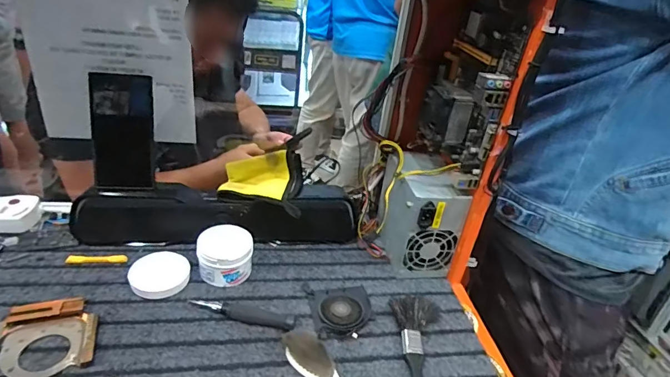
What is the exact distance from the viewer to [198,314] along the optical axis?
0.553m

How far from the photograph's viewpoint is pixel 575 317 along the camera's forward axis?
0.650m

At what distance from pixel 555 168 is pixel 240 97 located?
2.718 feet

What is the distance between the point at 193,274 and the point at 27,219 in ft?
0.950

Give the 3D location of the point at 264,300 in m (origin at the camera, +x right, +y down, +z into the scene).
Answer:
(-0.098, 0.157, 0.588)

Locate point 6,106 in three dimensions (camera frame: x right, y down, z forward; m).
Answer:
(-1.383, -0.345, 1.770)

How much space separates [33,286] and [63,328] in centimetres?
10.2

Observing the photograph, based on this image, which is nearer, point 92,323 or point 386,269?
point 92,323

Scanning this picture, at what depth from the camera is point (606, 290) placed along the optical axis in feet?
2.103

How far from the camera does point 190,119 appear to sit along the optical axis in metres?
0.666

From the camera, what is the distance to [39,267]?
1.941 ft

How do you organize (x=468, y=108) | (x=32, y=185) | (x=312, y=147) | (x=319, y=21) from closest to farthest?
(x=468, y=108) < (x=32, y=185) < (x=319, y=21) < (x=312, y=147)

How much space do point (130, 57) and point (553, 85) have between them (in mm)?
605

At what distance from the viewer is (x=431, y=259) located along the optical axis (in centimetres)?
64.4

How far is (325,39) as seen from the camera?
77.59 inches

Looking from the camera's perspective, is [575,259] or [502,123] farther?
[575,259]

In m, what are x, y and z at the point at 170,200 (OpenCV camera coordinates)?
(-0.251, 0.018, 0.640)

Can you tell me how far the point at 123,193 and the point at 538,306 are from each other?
66.3cm

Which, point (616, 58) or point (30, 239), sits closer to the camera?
point (616, 58)

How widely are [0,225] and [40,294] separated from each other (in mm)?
163

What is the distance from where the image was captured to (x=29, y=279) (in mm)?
567

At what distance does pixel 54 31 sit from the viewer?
1.980ft

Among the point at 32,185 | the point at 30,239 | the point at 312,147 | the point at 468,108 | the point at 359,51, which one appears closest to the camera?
the point at 468,108
